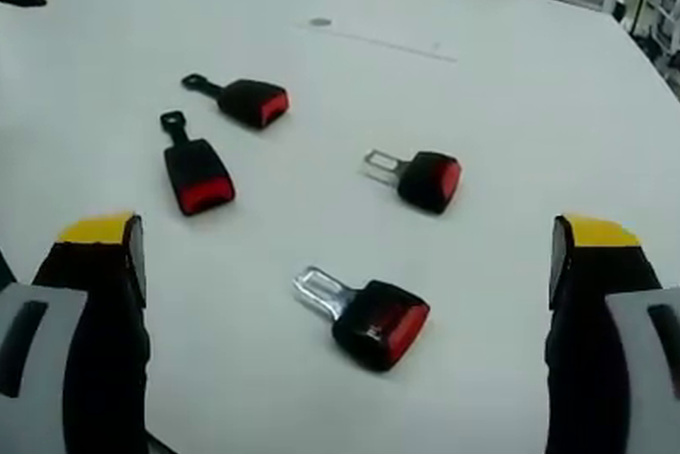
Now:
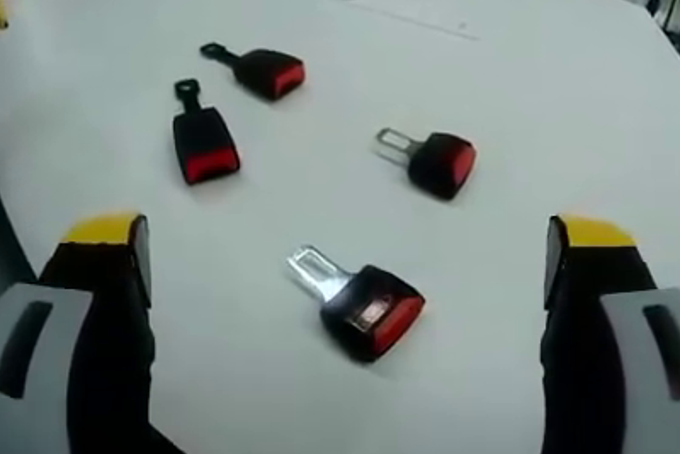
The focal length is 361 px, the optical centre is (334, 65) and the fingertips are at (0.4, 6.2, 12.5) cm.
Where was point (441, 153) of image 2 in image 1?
[428, 171]
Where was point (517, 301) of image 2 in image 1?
[519, 306]
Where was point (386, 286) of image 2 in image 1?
[393, 297]
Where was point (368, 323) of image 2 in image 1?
[381, 333]
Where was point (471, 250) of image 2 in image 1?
[466, 259]
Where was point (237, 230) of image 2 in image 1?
[238, 256]
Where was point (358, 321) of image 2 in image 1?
[371, 332]
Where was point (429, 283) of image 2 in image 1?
[429, 292]
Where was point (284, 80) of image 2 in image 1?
[270, 109]
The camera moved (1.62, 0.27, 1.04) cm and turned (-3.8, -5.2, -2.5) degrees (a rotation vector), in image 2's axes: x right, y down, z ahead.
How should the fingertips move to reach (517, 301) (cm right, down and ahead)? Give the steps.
Same point in image 1: (519, 306)
Lens distortion: too large to triangulate
Depth by eye ≈ 18.5 cm
Right of the camera ≈ 12.7 cm
Down from the camera ≈ 16.4 cm
From the fingertips = (right, down, depth) − fingertips = (12.7, 16.4, 18.5) − (0.4, 6.2, 12.5) = (12.3, 10.2, 6.0) cm
Between the fingers? no
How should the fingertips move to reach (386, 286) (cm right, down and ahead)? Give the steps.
Same point in image 1: (393, 297)
Lens distortion: large, but it mostly cancels out here
Corrected for the turn = (393, 297) rotated by (3.8, 5.2, 2.5) degrees = (415, 271)
Shift in x = 415 − 386 = 29 px
Pixels from centre = 415 − 334 = 81 px
Depth = (focal length × move right − pixels from centre × move ahead) ÷ shift = (361 × 1.62 − 81 × 1.04) ÷ 29 = (584.82 − 84.24) ÷ 29 = 500.58 ÷ 29 = 17.3 cm
Right of the camera ≈ 3.0 cm
Down from the camera ≈ 12.4 cm
From the fingertips = (right, down, depth) − fingertips = (3.0, 12.4, 17.3) − (0.4, 6.2, 12.5) = (2.6, 6.2, 4.8) cm
Between the fingers? no
